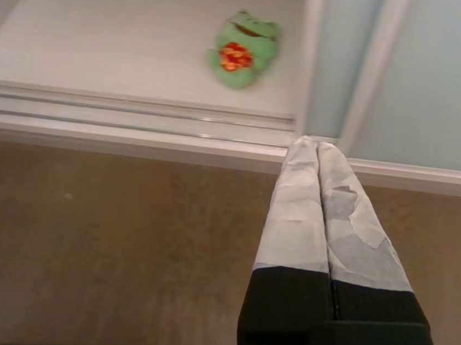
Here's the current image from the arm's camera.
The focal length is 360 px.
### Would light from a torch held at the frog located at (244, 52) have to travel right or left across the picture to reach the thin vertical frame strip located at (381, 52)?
Right.

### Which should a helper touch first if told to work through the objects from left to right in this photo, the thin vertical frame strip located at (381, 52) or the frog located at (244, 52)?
The frog.

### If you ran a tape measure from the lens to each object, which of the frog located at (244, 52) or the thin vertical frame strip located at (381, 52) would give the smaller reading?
The thin vertical frame strip.

